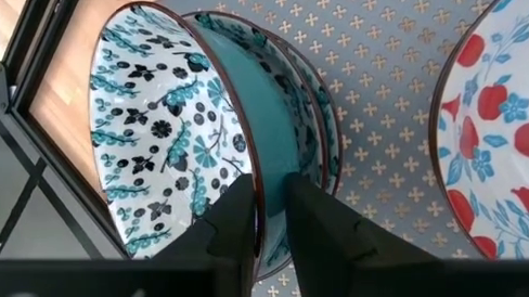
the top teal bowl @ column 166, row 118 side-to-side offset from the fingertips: 49 mm to the left.
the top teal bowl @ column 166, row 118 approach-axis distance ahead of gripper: 78 mm.
